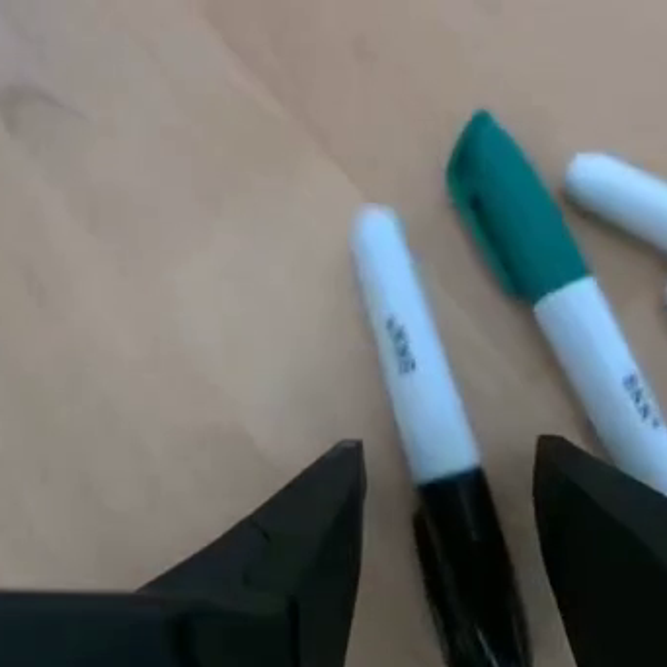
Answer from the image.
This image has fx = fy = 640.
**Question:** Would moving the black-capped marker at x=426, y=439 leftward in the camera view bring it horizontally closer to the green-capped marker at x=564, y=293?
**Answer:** no

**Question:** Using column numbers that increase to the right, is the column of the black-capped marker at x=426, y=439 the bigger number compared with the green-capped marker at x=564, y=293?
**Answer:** no

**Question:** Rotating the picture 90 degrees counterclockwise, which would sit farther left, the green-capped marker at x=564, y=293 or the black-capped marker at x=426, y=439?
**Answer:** the green-capped marker

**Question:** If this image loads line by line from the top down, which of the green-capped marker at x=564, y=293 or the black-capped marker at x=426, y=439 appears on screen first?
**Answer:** the green-capped marker

